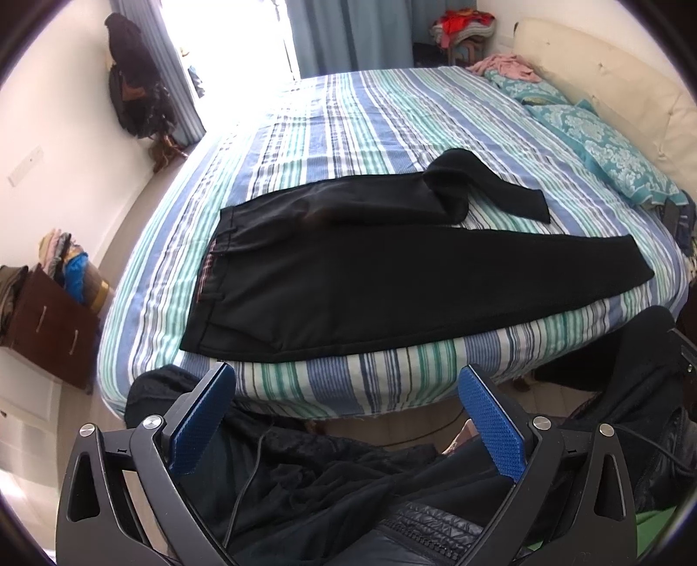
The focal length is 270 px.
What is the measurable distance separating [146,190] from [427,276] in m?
2.505

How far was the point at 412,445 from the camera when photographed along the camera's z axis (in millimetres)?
619

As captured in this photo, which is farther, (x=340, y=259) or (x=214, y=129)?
(x=214, y=129)

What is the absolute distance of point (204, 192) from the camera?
0.637 m

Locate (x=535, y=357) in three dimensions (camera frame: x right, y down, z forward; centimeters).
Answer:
(28.2, 10.2, 31.6)

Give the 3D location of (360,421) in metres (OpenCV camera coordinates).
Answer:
(0.044, 0.366, 0.673)

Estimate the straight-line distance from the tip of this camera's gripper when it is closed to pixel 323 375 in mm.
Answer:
208

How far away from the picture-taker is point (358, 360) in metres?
0.322

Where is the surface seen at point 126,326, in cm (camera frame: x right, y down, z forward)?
(-44.8, 7.8, 41.3)

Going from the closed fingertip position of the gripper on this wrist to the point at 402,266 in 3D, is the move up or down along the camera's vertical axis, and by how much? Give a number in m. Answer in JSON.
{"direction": "up", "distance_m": 0.066}

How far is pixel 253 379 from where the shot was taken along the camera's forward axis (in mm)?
330

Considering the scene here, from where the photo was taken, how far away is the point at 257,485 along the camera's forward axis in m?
0.189

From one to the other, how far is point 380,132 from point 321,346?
0.675 meters

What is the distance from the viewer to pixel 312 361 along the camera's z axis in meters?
0.329

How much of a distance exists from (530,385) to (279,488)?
2.364ft

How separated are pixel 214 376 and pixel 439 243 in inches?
15.13

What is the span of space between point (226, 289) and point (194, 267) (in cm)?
13.5

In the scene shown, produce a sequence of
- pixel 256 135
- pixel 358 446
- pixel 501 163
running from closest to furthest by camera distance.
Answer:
pixel 358 446 < pixel 501 163 < pixel 256 135

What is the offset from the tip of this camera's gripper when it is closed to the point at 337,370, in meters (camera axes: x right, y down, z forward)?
(-0.009, 0.067, 0.191)

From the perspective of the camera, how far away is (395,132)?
70.1 centimetres

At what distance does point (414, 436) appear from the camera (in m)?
0.632

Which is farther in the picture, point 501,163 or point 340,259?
point 501,163

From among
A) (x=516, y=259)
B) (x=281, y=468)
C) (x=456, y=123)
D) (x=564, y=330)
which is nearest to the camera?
(x=281, y=468)

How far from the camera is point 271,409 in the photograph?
0.369 meters

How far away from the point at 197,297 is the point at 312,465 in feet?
1.067

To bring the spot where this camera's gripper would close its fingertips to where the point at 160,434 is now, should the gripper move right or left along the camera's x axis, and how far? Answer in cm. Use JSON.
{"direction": "left", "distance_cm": 5.7}

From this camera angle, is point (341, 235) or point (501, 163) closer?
point (341, 235)
